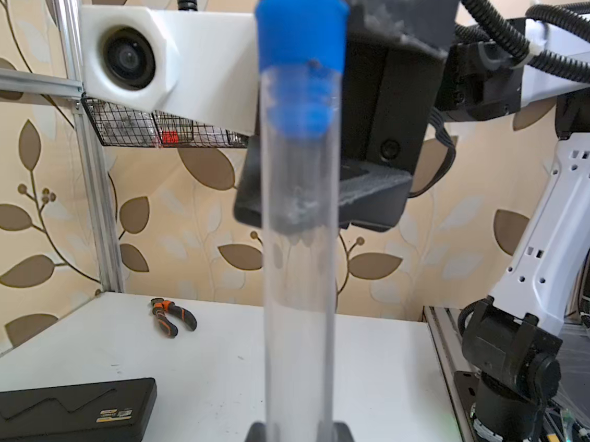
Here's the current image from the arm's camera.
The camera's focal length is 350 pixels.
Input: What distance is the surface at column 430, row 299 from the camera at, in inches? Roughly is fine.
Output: 28 inches
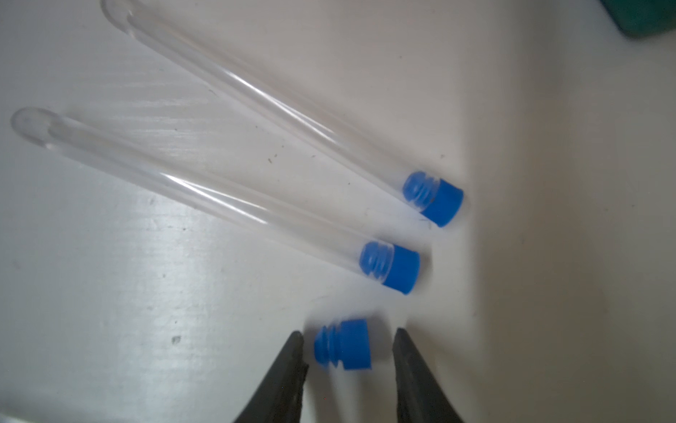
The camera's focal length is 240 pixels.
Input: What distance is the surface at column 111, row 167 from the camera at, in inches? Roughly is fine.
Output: 4 inches
